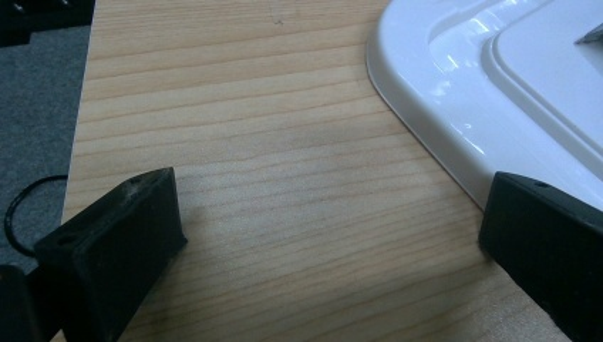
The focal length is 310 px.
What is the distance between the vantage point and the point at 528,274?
6.6cm

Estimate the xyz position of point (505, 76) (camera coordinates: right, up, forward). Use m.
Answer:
(0.078, 0.036, 0.117)

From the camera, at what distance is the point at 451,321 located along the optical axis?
0.089 m

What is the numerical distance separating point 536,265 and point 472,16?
4.34 inches

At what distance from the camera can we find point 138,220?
7.0 cm

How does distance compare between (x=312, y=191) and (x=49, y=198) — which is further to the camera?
(x=49, y=198)

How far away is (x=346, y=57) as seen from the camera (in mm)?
130

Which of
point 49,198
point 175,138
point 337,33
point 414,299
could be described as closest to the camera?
point 414,299

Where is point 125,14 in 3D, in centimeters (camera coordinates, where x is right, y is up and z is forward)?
(-8.0, 7.1, 14.0)

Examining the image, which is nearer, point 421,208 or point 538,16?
point 421,208

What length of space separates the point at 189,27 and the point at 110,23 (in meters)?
0.036

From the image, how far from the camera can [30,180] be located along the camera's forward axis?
2.564ft

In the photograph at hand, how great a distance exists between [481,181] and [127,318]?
4.11 inches

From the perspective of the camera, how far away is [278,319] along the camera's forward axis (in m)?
0.089

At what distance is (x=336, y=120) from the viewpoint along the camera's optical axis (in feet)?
0.386

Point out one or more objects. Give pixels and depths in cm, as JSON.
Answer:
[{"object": "white box lid", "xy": [499, 79], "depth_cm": 11.8}]

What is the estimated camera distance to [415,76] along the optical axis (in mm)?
109

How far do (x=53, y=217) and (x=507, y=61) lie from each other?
941mm
